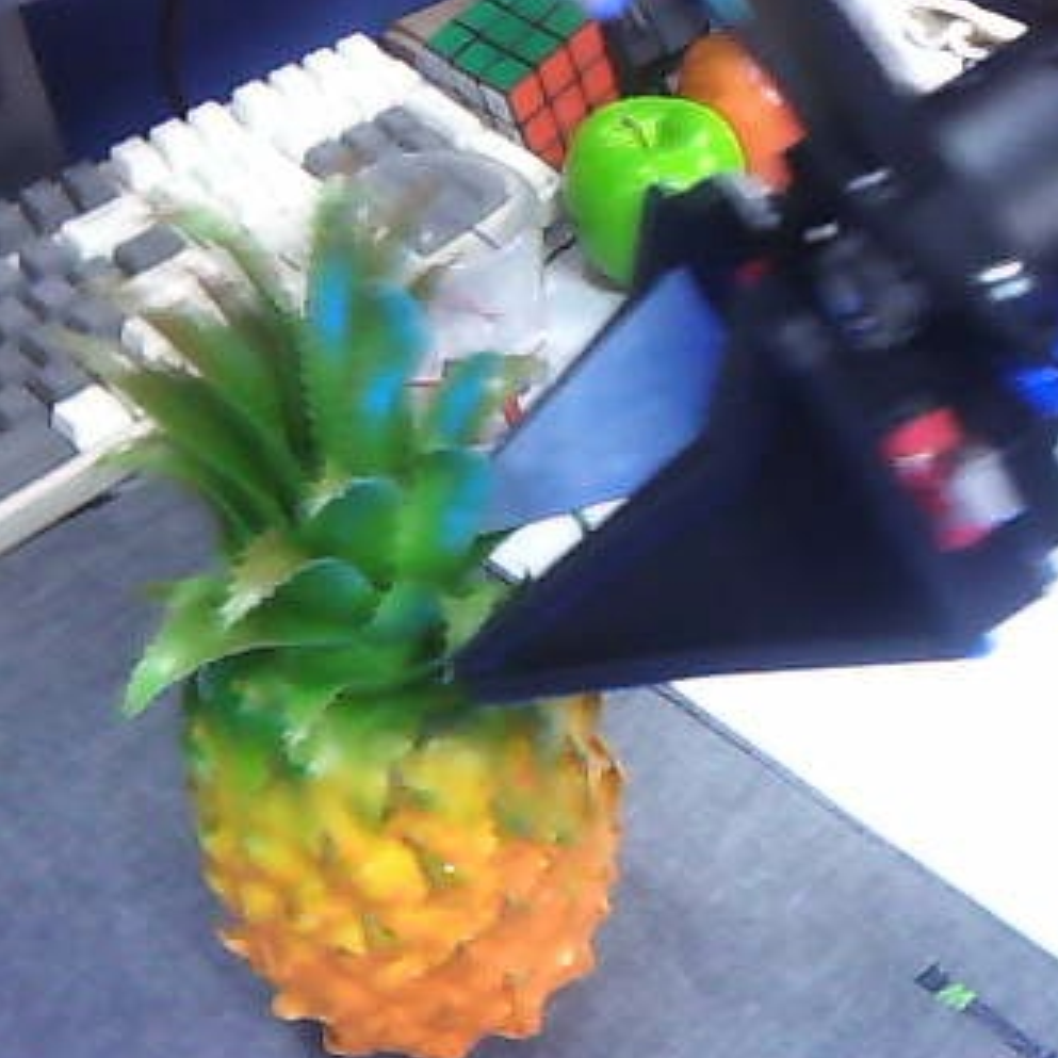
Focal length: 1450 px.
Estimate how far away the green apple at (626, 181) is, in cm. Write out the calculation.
True size ≈ 7.4 cm
Edge pixels: (580, 228), (702, 106)
Apparent size = √((702 − 580)² + (228 − 106)²) = 173 px
Depth = focal length × true size ÷ apparent size = 1450 × 7.4 ÷ 173 = 62.0 cm
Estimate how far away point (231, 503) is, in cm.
26.8
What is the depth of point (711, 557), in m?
0.23
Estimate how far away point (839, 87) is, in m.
0.23
